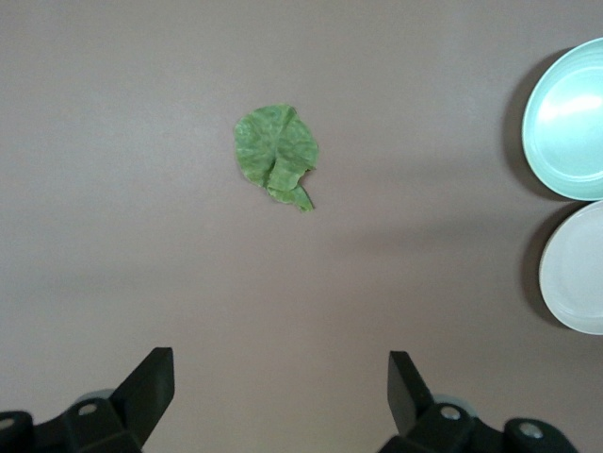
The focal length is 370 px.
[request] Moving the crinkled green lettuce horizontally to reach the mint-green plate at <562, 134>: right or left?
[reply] right
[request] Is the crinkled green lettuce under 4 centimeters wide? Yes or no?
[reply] no
